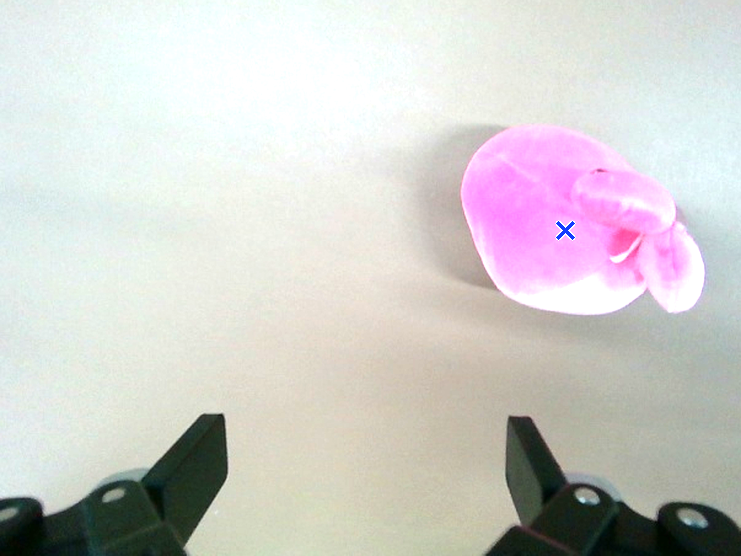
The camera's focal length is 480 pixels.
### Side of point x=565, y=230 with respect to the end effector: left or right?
right

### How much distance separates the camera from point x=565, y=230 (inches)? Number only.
13.1

